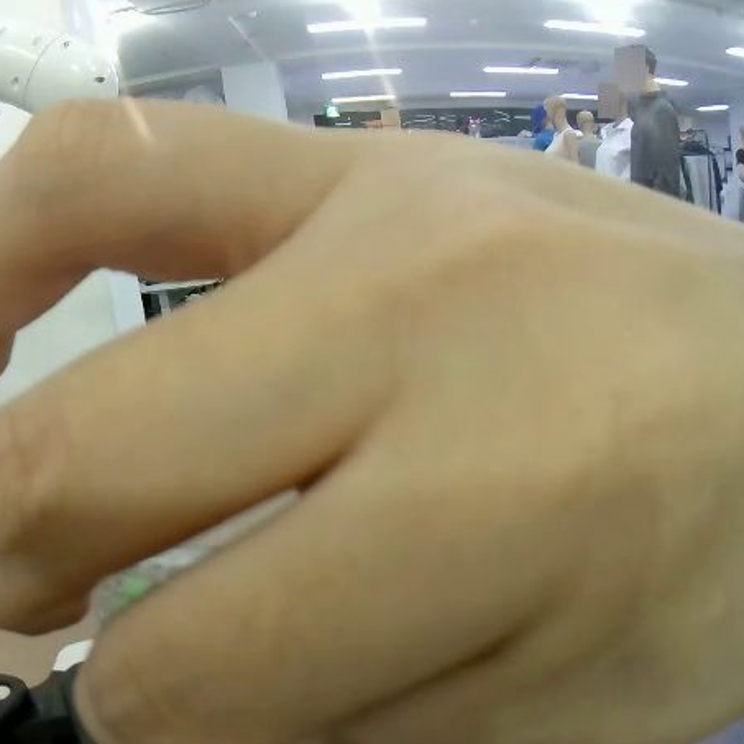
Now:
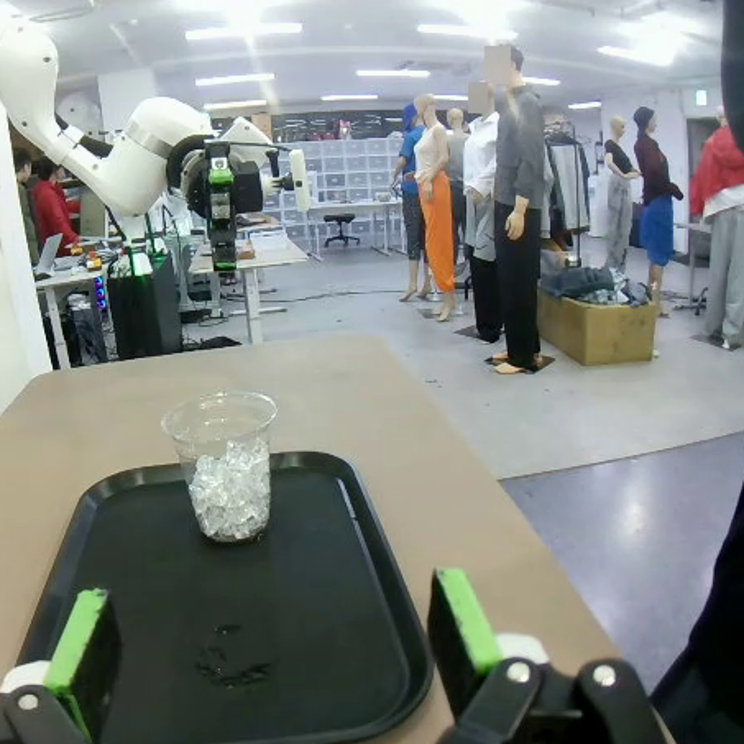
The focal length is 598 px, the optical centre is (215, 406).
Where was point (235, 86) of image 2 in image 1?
[362, 80]
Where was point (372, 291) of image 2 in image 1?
hidden
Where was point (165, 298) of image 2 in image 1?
hidden
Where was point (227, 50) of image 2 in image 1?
[351, 44]
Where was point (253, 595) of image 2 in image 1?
out of view
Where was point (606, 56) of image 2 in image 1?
[736, 58]
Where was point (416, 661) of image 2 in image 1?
out of view
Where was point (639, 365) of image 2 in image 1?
out of view
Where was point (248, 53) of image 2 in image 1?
[371, 47]
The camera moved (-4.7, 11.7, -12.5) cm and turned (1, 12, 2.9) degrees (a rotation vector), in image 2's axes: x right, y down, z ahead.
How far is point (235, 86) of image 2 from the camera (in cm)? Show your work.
In image 1: (362, 80)
Lens distortion: too large to triangulate
Estimated depth ≈ 514.9 cm
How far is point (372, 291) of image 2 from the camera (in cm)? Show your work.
In image 1: hidden, so can't triangulate
Estimated depth ≈ 498.8 cm
